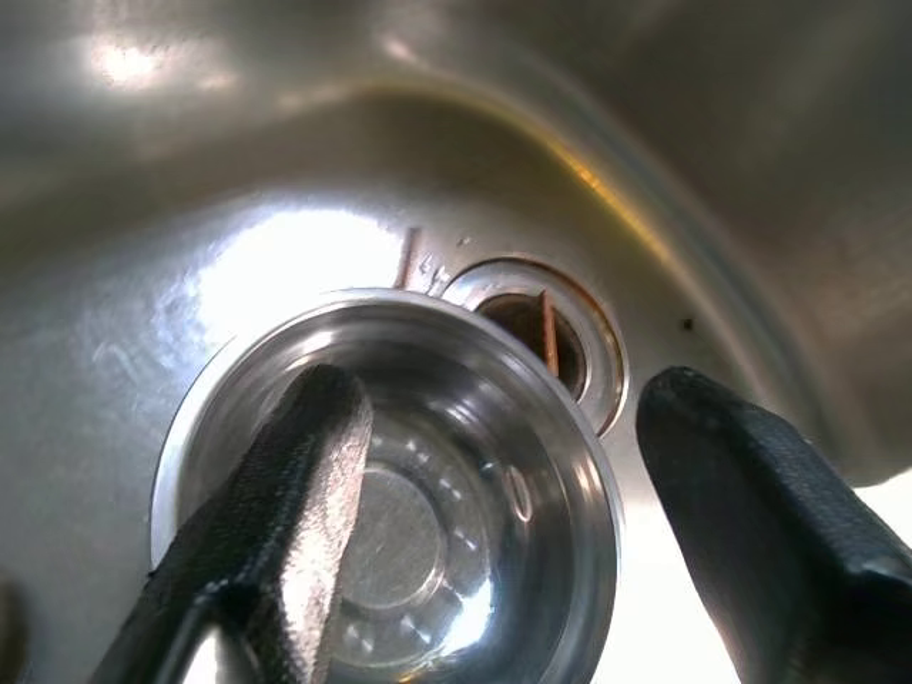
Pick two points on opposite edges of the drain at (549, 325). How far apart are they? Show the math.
Real span ~ 9.7 cm
Opposite edges: (479, 265), (624, 389)
Apparent span = sqrt((624 - 479)**2 + (389 - 265)**2) = 191 px
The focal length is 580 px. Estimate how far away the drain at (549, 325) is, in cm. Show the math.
Distance from the camera = focal length * real span / apparent span = 580 * 9.7 / 191 = 29.5 cm
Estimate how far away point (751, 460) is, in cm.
7.0
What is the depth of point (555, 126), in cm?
31.9
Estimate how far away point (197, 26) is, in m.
0.228
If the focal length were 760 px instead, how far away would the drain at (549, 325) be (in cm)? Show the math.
Distance from the camera = focal length * real span / apparent span = 760 * 9.7 / 191 = 38.6 cm
